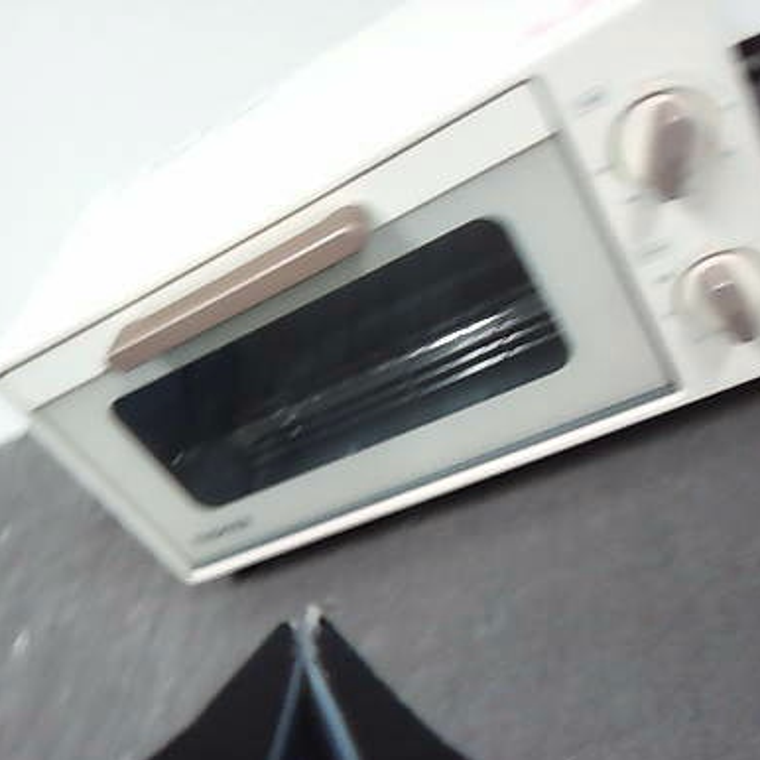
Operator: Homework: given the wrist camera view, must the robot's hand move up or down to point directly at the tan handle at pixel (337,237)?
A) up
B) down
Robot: A) up
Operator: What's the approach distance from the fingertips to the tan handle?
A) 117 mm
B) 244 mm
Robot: B) 244 mm
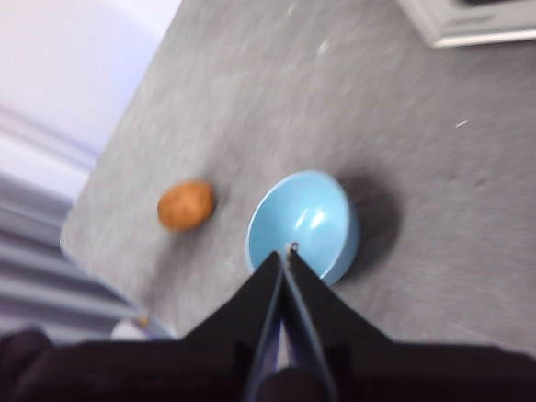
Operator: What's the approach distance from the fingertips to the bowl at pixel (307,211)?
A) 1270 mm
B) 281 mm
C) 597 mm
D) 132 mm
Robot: B) 281 mm
